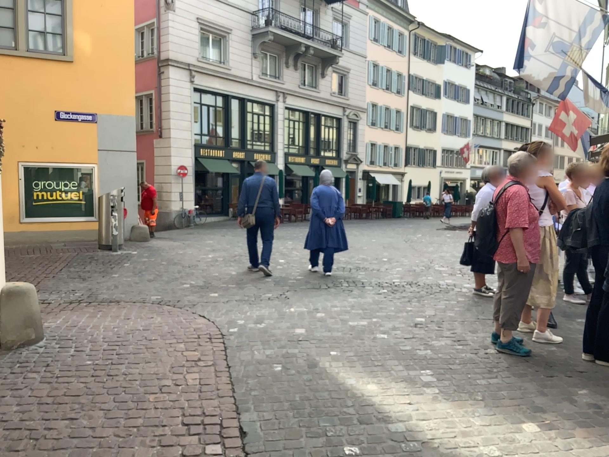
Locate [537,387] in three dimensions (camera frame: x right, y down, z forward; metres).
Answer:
(1.54, 1.03, 3.30)

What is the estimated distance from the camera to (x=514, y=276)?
3.95 m

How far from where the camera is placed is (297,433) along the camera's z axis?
2789mm

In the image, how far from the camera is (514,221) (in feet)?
12.7

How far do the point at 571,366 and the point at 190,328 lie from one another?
10.2 feet

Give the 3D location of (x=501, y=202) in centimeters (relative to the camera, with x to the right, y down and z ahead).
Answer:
(157, -20, 395)

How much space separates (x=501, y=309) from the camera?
406cm

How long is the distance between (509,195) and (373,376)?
5.57ft

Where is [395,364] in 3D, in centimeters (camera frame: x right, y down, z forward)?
(70, 99, 375)

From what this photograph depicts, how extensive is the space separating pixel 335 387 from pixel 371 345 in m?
0.89

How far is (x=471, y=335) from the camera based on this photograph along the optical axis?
14.3ft

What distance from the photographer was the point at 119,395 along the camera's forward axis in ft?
10.6

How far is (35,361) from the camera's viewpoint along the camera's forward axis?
147 inches

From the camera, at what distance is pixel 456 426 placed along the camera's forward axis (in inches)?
111

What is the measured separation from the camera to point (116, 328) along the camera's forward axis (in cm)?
457

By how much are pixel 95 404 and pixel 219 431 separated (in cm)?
83
